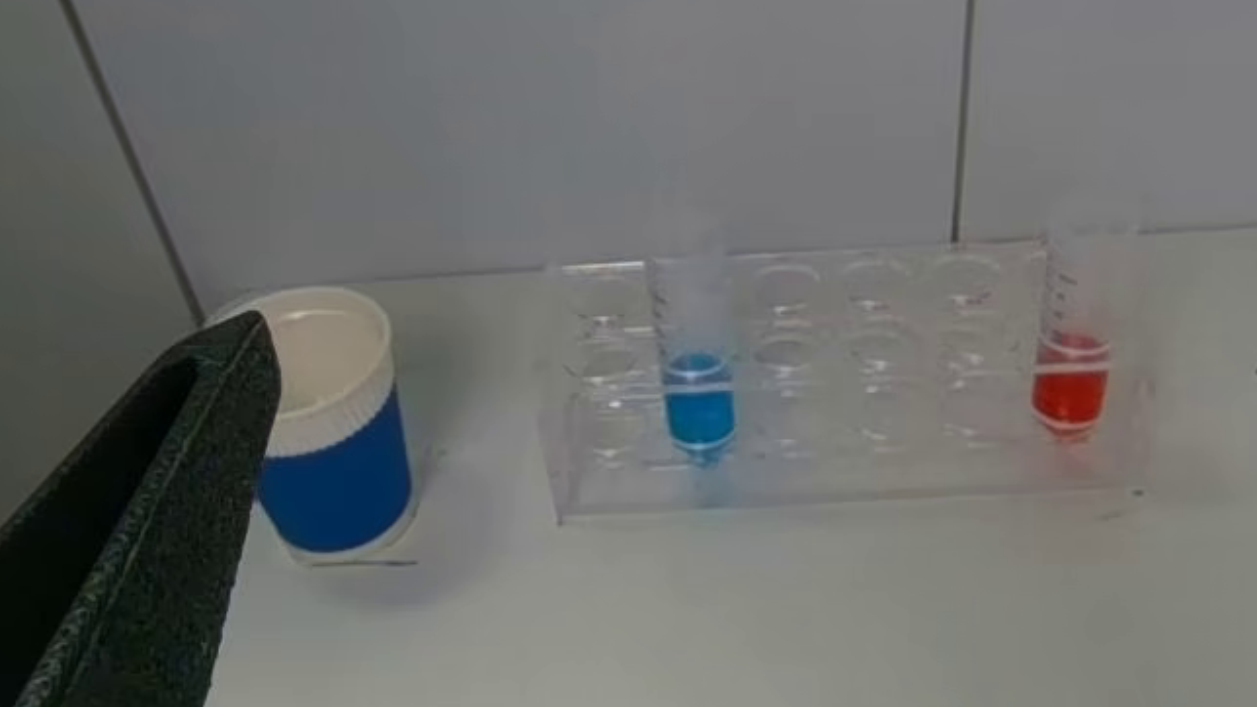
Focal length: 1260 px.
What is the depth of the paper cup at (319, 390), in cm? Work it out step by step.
True size ≈ 10.9 cm
Edges: (298, 290), (354, 555)
Size in the image = sqrt((354 - 298)^2 + (555 - 290)^2) = 271 px
Distance from the camera = focal length * true size / size in the image = 1260 * 10.9 / 271 = 50.7 cm
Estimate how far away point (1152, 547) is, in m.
0.479
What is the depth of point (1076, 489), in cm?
50.4
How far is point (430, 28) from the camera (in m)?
0.571
